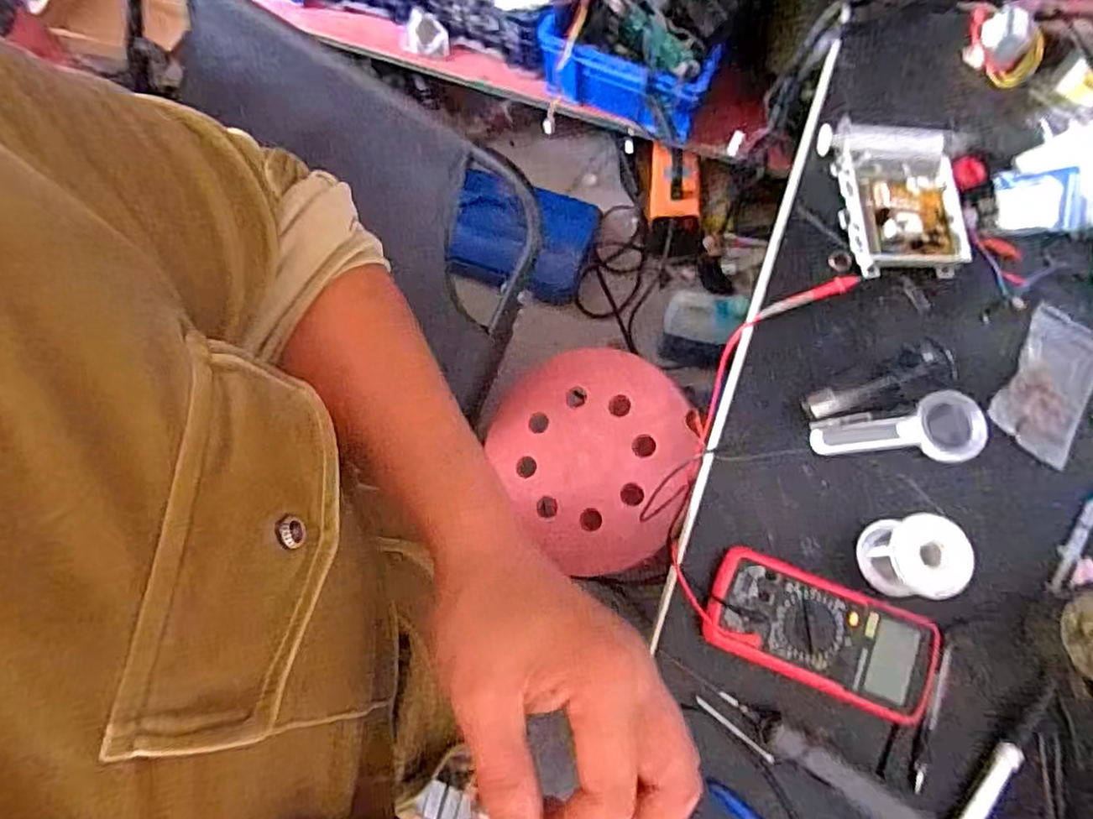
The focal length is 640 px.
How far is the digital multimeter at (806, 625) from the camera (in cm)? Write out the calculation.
Edges: (711, 590), (935, 679)
True size ≈ 21.5 cm
Size in pixels = √((935 - 711)² + (679 - 590)²) = 241 px
Distance from the camera = focal length · true size / size in pixels = 640 · 21.5 / 241 = 57.1 cm
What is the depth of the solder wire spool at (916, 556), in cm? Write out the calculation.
Edges: (855, 556), (975, 556)
True size ≈ 10.7 cm
Size in pixels = 975 - 855 = 120 px
Distance from the camera = focal length · true size / size in pixels = 640 · 10.7 / 120 = 57.1 cm
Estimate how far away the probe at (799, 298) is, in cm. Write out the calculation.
Edges: (746, 321), (860, 282)
True size ≈ 12.5 cm
Size in pixels = √((860 - 746)² + (321 - 282)²) = 120 px
Distance from the camera = focal length · true size / size in pixels = 640 · 12.5 / 120 = 66.7 cm
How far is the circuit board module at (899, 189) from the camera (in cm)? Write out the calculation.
Edges: (877, 125), (877, 277)
True size ≈ 16.0 cm
Size in pixels = 277 - 125 = 152 px
Distance from the camera = focal length · true size / size in pixels = 640 · 16.0 / 152 = 67.4 cm
